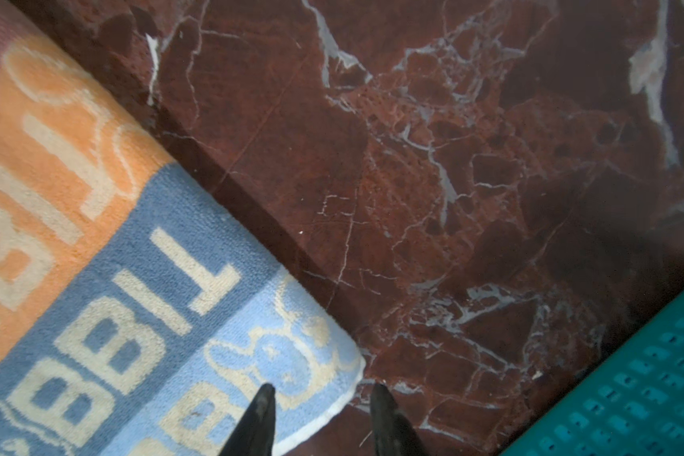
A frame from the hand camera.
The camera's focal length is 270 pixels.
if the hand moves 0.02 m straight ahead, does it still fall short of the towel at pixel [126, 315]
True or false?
True.
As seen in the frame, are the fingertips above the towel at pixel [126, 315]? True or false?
False.
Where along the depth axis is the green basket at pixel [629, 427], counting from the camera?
0.131 m.
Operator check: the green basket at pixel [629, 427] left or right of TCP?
Right.
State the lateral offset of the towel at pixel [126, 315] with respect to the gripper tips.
Left 0.094 m.
